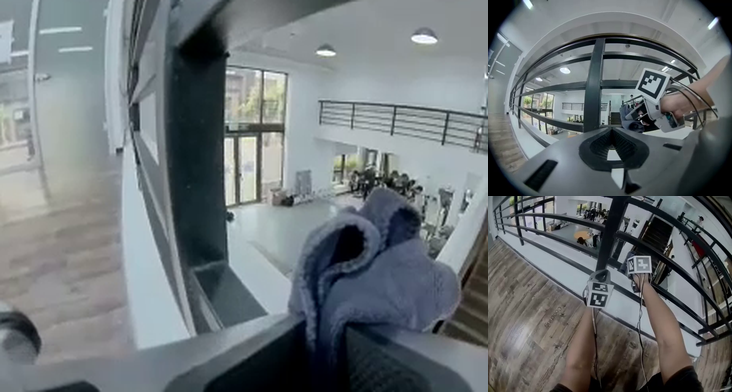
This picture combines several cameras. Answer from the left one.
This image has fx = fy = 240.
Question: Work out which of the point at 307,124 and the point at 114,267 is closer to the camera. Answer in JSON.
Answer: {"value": "point at 114,267"}

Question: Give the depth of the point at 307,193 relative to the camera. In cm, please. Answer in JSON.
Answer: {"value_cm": 921}

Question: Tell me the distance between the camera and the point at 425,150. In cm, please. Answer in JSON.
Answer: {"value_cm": 497}

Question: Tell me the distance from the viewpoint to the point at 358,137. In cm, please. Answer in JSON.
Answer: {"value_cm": 695}

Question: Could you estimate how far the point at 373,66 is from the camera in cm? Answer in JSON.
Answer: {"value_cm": 621}

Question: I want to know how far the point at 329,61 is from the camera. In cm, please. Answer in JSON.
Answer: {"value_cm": 733}

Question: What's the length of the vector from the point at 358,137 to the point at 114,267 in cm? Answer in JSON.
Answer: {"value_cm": 760}

